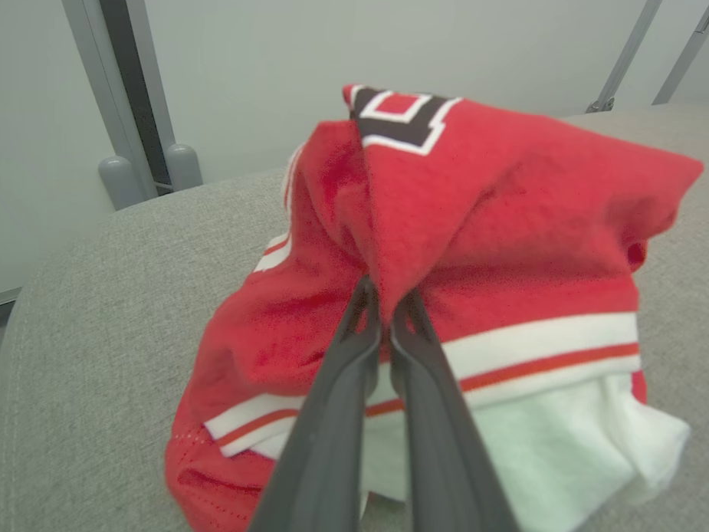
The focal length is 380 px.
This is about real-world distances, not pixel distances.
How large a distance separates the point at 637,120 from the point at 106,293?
568 mm

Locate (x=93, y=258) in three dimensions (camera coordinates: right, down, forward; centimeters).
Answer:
(-15.8, -0.4, 23.9)

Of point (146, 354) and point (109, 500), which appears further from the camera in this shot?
point (146, 354)

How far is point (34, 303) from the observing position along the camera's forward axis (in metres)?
0.224

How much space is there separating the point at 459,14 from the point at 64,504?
27.75 inches

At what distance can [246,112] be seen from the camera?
531mm

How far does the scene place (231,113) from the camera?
0.523 metres

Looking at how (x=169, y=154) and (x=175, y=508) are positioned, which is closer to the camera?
(x=175, y=508)

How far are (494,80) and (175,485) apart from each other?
78.5cm

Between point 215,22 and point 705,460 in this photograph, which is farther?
point 215,22

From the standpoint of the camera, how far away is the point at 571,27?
0.697m

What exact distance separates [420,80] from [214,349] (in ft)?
2.044

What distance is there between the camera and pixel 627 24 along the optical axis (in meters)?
0.759

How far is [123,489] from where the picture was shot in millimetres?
141

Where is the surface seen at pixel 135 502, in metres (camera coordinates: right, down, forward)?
(-0.079, 0.085, 0.138)

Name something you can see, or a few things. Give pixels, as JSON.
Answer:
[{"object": "black-and-white number", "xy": [421, 123]}]

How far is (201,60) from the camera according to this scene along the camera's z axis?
46.3 cm

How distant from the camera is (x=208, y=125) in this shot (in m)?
0.520
